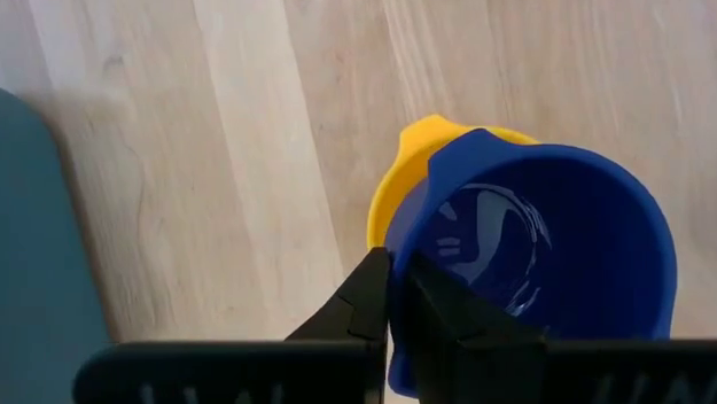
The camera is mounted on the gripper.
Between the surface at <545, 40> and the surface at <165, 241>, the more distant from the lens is the surface at <165, 241>.
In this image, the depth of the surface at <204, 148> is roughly 0.197 m.
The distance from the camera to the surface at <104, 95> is 0.203 m.
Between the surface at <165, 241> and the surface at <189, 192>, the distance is 0.032 m.
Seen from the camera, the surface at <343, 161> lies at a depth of 0.186 m.
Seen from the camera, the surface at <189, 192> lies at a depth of 0.200 m.
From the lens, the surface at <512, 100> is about 0.171 m away.
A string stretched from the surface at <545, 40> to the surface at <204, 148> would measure 0.175 m.
